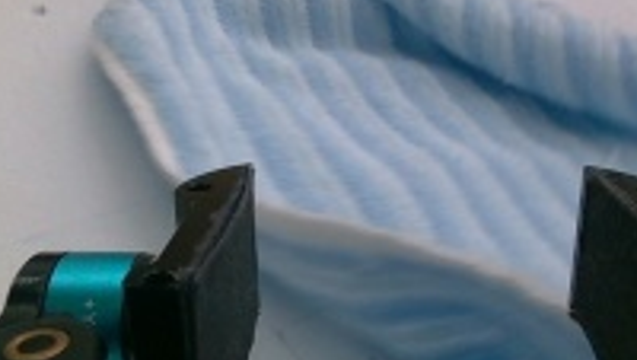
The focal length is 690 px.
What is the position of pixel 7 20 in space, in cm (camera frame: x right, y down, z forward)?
(-11.5, -5.9, 26.3)

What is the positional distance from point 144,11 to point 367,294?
13.6cm

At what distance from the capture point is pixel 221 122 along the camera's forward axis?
23.1 cm

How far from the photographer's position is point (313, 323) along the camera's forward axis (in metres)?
0.179

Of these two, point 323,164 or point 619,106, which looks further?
point 619,106

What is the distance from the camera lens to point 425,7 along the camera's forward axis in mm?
283

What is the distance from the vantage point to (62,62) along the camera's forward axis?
24.9 cm

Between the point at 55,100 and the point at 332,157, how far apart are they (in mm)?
93

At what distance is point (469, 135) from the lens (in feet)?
0.847

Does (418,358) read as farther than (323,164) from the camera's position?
No

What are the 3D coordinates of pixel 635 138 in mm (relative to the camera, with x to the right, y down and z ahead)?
(128, -17, 274)

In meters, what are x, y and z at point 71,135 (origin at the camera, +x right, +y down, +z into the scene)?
(-0.076, -0.014, 0.219)

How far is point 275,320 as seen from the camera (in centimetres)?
17.7

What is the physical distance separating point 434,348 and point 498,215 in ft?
0.224

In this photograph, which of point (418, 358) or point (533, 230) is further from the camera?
point (533, 230)

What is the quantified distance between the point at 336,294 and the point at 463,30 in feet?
0.483

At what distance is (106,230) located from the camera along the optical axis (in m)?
0.191

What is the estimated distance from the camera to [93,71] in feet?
0.816

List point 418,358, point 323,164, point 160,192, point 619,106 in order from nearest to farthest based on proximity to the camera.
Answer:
point 418,358 < point 160,192 < point 323,164 < point 619,106

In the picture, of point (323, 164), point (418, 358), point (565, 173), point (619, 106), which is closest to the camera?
point (418, 358)

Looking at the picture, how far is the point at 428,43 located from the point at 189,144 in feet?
0.406

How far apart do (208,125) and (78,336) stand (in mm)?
163

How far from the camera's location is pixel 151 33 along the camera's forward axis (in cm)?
24.2
